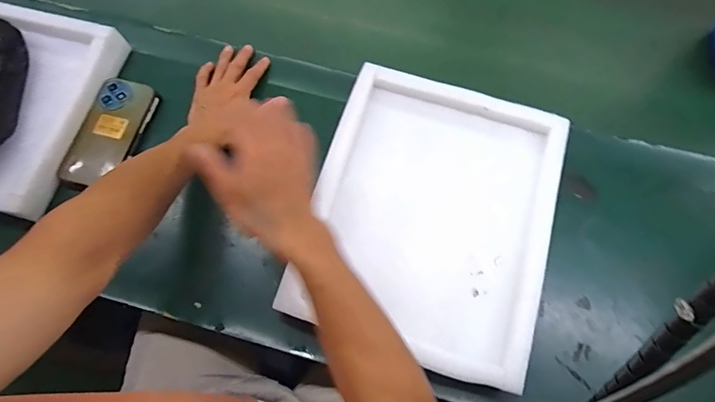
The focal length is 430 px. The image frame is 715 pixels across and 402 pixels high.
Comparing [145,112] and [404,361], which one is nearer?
[404,361]

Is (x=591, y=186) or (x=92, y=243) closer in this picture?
(x=92, y=243)

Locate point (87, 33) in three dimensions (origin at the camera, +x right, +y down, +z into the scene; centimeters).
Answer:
(-38.0, -23.7, 60.1)

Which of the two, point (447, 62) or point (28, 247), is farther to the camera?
point (447, 62)

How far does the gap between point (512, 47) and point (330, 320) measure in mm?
649

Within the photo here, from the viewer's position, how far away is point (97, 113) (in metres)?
0.588

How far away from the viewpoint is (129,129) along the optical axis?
1.901ft

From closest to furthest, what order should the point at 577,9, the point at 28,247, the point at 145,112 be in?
1. the point at 28,247
2. the point at 145,112
3. the point at 577,9

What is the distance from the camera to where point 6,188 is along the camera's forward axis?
539 mm

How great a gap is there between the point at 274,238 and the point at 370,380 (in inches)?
5.52

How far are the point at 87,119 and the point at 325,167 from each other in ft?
1.116

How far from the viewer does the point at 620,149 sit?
61.5 cm

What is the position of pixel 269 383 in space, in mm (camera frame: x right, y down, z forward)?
(-117, 243, 566)

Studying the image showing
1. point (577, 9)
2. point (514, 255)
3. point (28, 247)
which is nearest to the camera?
point (28, 247)

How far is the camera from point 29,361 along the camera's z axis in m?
0.316

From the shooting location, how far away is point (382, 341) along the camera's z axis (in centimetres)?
34.8

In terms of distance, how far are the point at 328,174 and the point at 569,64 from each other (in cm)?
52.7

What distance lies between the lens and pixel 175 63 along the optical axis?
0.639 m

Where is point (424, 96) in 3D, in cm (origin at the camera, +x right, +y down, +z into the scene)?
(9.2, -14.5, 58.6)

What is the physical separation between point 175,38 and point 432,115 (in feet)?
1.326

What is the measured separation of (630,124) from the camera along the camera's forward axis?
0.748 m

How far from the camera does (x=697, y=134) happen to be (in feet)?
2.284

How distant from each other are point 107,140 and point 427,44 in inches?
21.95
